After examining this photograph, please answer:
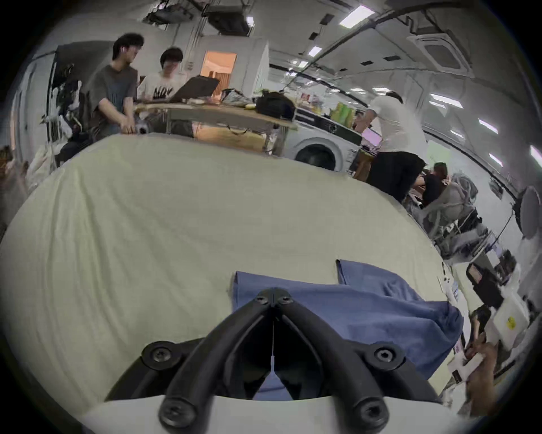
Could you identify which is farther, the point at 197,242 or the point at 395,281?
the point at 395,281

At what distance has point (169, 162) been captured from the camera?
0.452 m

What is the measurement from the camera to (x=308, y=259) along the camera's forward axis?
31.9cm

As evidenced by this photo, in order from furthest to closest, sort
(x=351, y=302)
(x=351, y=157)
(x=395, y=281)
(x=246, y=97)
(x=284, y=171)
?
(x=351, y=157)
(x=246, y=97)
(x=284, y=171)
(x=395, y=281)
(x=351, y=302)

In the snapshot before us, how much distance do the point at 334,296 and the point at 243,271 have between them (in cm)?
16.9

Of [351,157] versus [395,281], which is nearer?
[395,281]

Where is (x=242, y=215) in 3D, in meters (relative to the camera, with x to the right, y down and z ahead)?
(-0.066, -0.005, 0.364)

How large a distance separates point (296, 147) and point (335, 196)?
65.0cm

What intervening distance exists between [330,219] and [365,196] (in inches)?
16.77

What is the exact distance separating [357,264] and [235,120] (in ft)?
3.323

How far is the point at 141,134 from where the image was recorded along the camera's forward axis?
2.007ft

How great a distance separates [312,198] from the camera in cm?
53.5

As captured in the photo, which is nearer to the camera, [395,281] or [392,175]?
[395,281]

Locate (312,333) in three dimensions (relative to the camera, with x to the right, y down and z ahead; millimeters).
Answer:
(19, 53, 60)

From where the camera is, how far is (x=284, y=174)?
628 mm

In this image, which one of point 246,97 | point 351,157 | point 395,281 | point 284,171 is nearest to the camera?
point 395,281

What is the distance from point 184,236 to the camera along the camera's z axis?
0.271 meters

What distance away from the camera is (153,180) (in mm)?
360

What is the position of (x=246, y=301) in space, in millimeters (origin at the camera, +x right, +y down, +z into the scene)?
(-36, 125, 218)

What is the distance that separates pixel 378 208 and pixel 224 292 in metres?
0.755

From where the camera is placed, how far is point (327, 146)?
1.083 metres

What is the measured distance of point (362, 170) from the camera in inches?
47.76

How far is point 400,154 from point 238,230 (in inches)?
46.73
